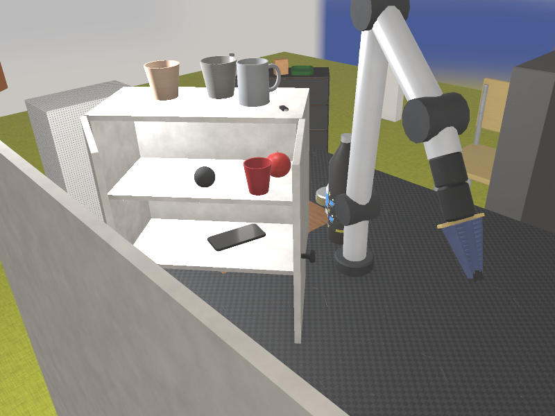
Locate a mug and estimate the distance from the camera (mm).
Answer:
(255,81), 1124 mm

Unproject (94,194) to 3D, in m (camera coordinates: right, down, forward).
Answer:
(-1.032, -0.076, 2.801)

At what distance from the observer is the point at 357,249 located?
125.1 cm

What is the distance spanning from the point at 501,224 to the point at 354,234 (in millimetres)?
533

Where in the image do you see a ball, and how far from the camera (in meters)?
(205, 177), 1.216 meters

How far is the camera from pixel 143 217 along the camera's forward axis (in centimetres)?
146.9

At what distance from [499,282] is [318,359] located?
52.7cm

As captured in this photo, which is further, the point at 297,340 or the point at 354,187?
the point at 354,187

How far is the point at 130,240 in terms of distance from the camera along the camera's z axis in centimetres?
138.1

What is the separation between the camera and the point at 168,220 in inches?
59.86

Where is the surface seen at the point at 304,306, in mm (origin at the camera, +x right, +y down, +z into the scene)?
(65, 233, 1176)

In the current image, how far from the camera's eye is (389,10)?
927mm

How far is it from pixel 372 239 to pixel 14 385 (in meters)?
1.624

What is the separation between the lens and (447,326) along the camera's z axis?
43.44 inches

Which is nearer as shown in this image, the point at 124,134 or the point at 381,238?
the point at 124,134

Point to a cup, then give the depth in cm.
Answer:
[258,175], 117.1 cm

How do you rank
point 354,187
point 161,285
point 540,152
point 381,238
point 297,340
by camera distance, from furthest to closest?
point 540,152 → point 381,238 → point 354,187 → point 297,340 → point 161,285

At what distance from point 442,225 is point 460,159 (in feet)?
0.387

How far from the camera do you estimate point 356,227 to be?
121.9 centimetres

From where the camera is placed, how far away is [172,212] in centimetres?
151.1
